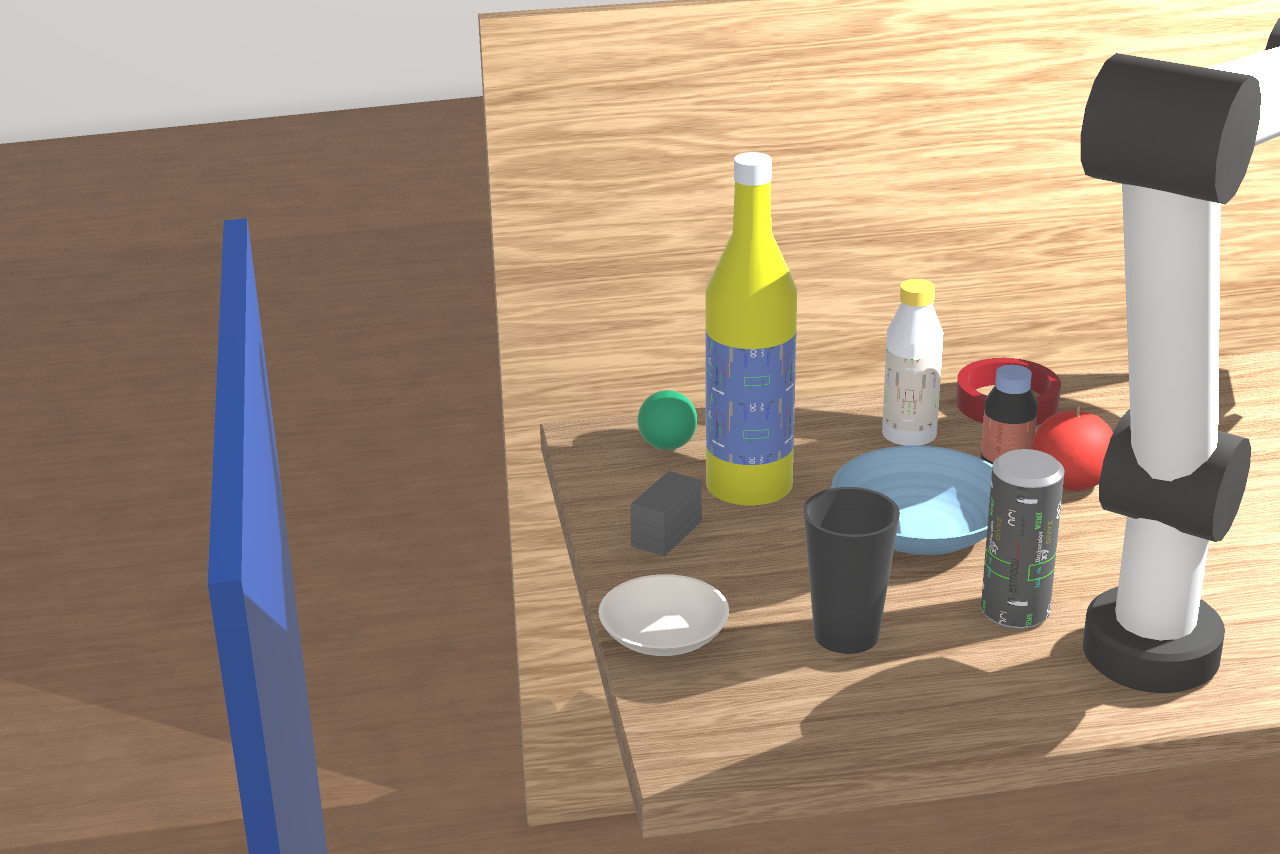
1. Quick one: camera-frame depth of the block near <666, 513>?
5.1 ft
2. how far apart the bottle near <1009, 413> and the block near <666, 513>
1.0 ft
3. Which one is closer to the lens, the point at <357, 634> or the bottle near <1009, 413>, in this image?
the bottle near <1009, 413>
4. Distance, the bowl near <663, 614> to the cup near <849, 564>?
0.6 ft
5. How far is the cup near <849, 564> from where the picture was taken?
4.6 ft
